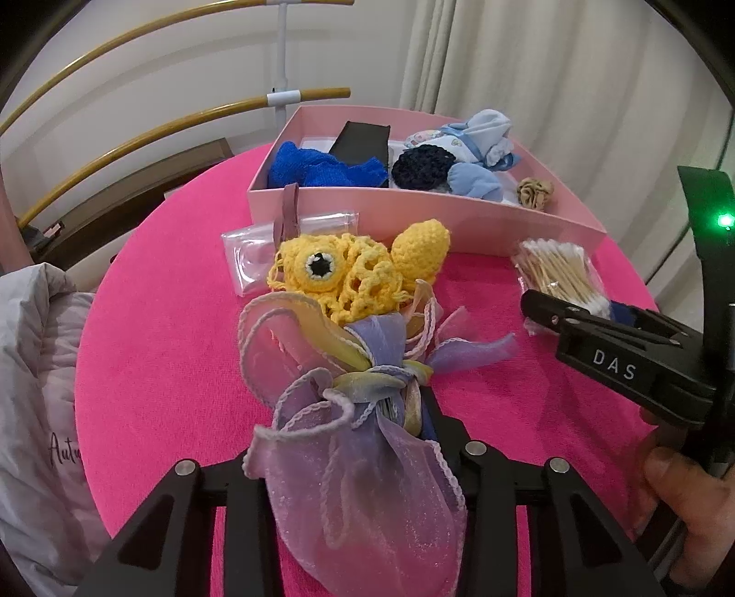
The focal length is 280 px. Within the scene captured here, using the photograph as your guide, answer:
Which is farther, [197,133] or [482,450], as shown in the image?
[197,133]

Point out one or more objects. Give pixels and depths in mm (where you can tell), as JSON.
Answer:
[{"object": "yellow crochet fish", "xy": [348, 275], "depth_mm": 143}, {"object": "clear packet", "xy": [257, 256]}]

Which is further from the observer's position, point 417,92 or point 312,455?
point 417,92

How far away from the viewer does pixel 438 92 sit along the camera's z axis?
1.088m

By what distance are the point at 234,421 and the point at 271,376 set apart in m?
0.052

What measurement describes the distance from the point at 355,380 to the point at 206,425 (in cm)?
8.7

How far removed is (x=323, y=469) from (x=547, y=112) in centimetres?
118.5

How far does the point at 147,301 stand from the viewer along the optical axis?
0.540ft

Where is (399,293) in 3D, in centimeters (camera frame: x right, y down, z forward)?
(2.1, -0.6, 14.5)

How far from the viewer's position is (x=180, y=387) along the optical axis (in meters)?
0.128

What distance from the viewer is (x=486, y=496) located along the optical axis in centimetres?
5.0

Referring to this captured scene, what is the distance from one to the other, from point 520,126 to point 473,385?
44.39 inches

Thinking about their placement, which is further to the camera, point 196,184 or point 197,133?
point 197,133

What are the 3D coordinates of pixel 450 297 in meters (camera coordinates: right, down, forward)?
(0.062, -0.006, 0.187)

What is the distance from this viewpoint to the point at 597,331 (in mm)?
99

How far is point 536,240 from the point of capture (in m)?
0.202

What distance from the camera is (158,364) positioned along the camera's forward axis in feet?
0.444

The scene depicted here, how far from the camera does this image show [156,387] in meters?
0.126
